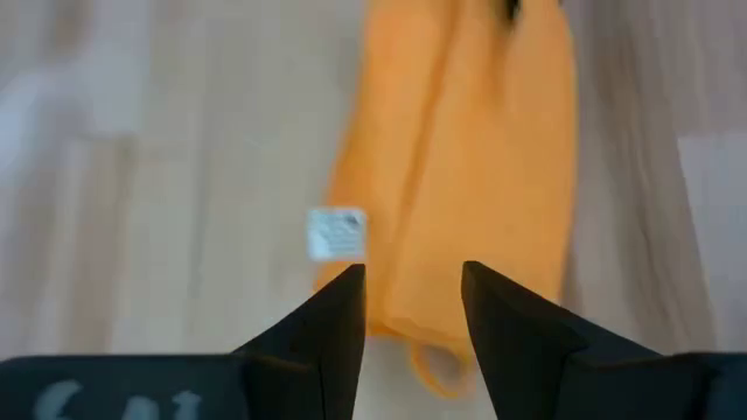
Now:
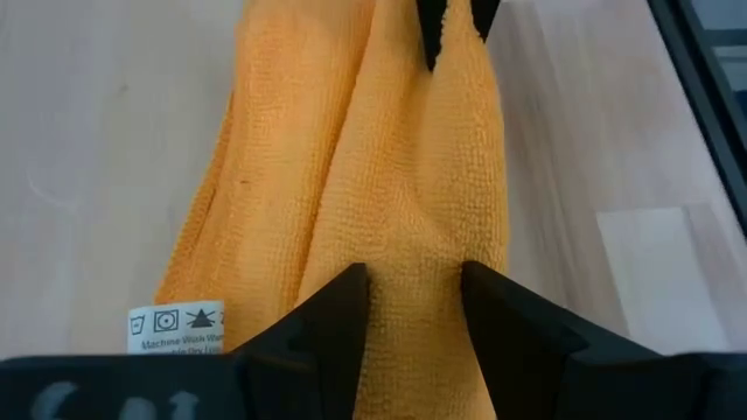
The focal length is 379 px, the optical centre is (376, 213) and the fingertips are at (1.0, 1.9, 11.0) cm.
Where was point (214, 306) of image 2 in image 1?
[360, 214]
